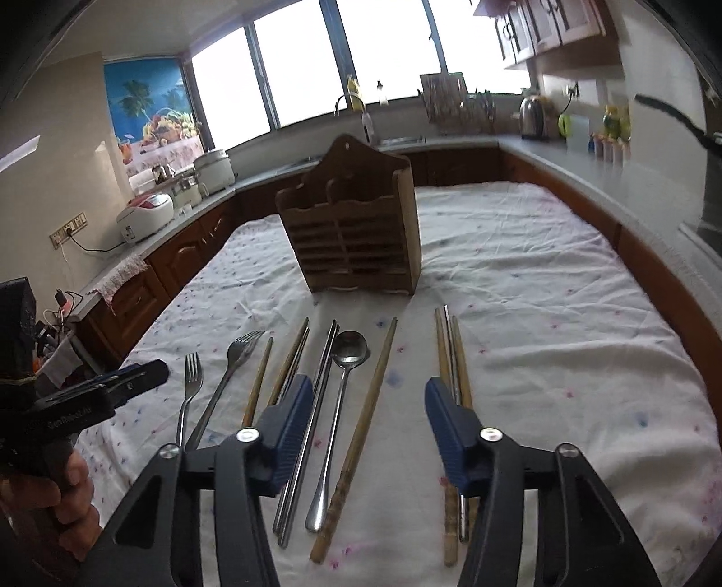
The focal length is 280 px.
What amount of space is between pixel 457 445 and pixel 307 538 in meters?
0.14

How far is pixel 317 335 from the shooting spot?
296mm

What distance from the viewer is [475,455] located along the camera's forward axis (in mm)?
71

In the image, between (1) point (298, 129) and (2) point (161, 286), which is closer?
(2) point (161, 286)

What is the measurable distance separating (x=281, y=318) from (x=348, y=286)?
9.3cm

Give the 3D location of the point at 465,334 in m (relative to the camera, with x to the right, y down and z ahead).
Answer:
(0.094, 0.023, 0.252)

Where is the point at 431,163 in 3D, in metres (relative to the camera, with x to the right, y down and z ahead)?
(0.305, -0.686, 1.151)

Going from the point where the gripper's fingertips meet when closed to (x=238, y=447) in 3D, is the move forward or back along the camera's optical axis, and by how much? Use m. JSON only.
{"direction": "back", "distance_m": 0.061}

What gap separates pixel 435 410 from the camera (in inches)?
3.95

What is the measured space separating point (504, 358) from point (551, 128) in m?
1.54

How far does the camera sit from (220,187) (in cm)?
157.8

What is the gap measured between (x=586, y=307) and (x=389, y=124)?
176.6cm

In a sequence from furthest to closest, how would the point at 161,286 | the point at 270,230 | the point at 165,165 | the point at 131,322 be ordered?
the point at 165,165 > the point at 161,286 > the point at 131,322 > the point at 270,230

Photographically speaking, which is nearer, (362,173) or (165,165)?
(362,173)

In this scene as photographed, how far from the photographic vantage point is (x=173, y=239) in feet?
3.30

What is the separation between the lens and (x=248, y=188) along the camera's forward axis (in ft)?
4.49

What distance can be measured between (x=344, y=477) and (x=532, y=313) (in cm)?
23.1

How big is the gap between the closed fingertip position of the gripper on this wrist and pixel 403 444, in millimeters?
85

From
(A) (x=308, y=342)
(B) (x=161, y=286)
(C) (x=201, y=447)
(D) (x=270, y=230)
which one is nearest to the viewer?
(C) (x=201, y=447)

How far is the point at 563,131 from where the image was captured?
0.76m

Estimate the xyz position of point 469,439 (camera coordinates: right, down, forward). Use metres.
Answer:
(0.032, 0.040, 0.075)

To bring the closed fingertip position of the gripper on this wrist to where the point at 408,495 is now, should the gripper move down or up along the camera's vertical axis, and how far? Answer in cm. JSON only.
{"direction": "down", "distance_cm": 8.5}

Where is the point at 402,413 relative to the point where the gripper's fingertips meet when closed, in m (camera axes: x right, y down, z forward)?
(0.027, 0.044, 0.075)

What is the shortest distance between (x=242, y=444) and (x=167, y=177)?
2080 mm

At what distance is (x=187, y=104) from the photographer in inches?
59.00

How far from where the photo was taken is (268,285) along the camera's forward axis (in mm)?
409

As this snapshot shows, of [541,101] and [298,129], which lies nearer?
[541,101]
